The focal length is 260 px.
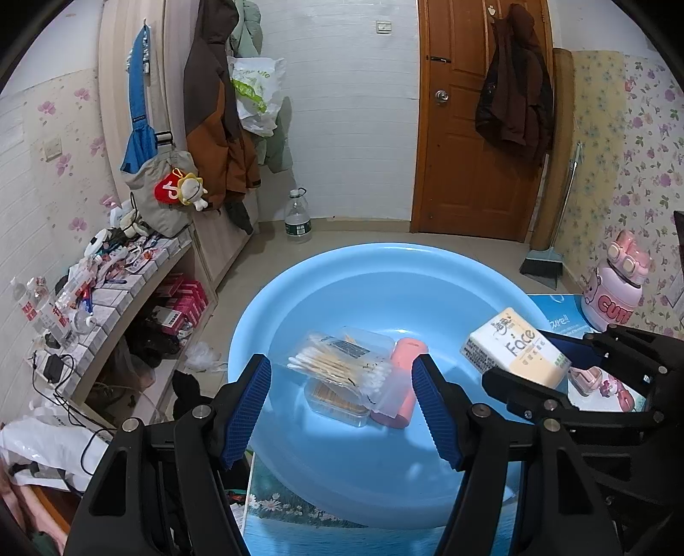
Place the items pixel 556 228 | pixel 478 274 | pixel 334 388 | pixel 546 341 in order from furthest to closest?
pixel 556 228
pixel 478 274
pixel 334 388
pixel 546 341

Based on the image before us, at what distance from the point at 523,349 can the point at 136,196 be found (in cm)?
105.6

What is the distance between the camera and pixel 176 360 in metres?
0.829

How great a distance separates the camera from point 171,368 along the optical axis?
0.800 metres

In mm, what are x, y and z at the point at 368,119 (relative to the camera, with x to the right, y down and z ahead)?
(149, -935, 1227)

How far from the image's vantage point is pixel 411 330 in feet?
0.925

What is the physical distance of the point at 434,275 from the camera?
26.3cm

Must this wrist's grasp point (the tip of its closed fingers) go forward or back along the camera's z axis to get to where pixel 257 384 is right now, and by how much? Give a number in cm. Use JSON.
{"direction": "back", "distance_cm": 3.1}

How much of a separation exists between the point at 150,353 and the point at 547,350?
1071 mm

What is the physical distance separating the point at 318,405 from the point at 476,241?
1.688 meters

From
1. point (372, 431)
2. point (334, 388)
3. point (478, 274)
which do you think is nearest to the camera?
point (334, 388)

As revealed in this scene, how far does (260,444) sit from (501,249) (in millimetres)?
1794

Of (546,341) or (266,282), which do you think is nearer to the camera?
(546,341)

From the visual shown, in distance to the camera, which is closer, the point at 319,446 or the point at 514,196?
the point at 319,446

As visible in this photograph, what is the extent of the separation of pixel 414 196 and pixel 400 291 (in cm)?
139.2

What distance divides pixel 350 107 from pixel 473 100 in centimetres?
71.0

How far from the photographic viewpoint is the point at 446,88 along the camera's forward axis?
1.040 metres

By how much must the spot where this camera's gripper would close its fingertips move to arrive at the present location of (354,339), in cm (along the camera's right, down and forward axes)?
(1.4, 1.8, 13.8)

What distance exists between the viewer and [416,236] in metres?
1.600

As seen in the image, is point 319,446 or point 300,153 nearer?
point 319,446

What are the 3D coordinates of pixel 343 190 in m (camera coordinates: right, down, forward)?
(0.017, -0.596, 1.519)

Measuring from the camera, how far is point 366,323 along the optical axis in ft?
0.928

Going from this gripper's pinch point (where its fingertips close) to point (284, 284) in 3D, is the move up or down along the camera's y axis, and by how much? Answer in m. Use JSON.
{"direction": "up", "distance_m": 0.038}

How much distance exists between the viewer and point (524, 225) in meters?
1.499

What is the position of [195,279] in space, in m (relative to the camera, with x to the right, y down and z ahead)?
(-0.636, -0.042, 1.020)

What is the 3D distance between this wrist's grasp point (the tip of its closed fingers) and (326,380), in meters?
0.062

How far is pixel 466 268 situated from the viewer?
0.801 feet
